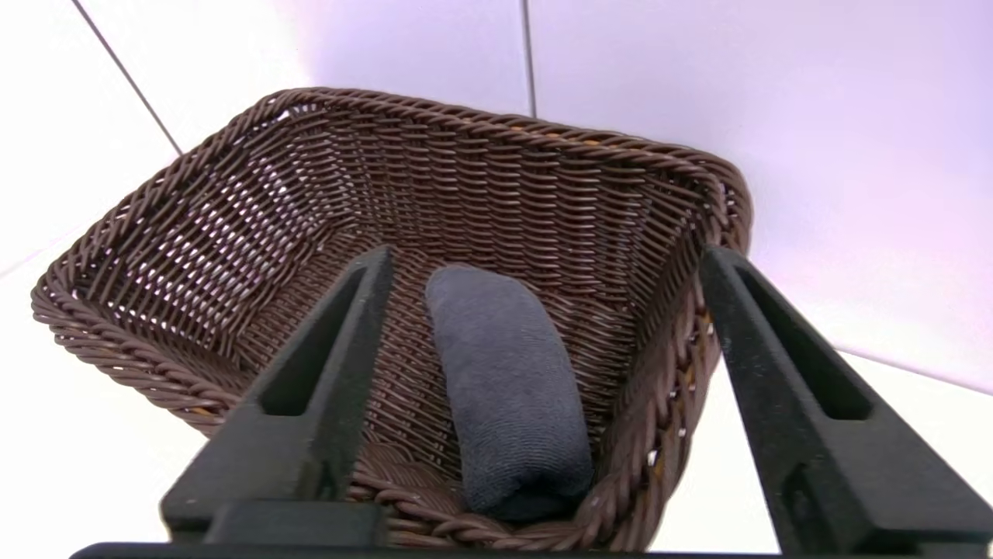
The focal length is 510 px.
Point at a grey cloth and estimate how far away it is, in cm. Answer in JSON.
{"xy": [501, 350], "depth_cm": 22.4}
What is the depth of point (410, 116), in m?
0.290
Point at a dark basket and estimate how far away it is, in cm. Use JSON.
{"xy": [343, 171], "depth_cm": 34.6}
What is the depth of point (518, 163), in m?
0.270
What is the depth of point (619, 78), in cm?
22.7
